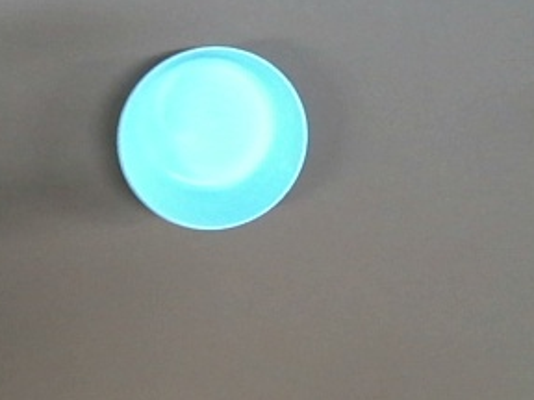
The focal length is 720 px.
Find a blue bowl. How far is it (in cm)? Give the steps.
Position in the image: (210, 137)
Opposite edges: (117, 138), (308, 138)
Apparent span = 308 − 117 = 191 px
Actual span ≈ 12.7 cm
Depth = focal length × actual span / apparent span = 720 × 12.7 / 191 = 47.9 cm
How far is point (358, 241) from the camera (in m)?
0.529
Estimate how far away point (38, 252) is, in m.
0.524
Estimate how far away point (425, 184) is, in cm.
51.6
